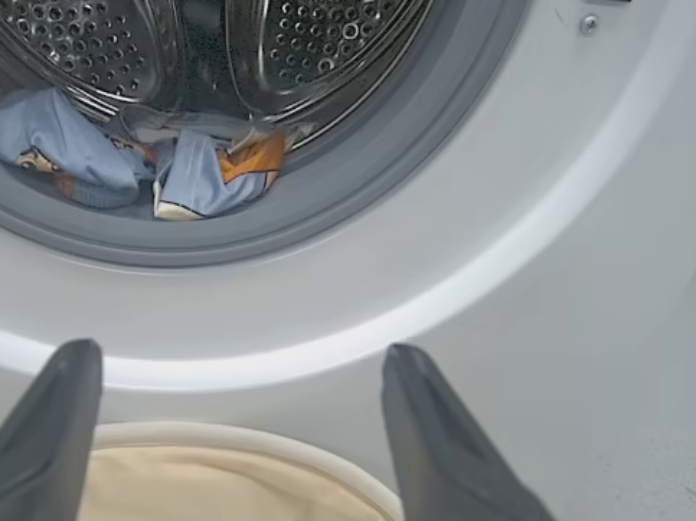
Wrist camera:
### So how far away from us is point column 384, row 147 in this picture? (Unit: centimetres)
36.6 cm

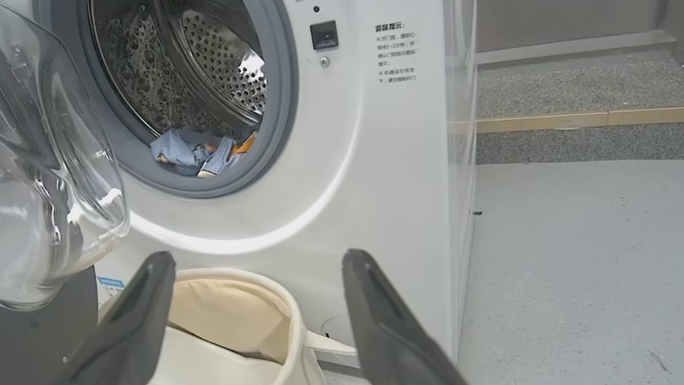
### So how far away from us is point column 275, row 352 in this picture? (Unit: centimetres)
56.6 cm

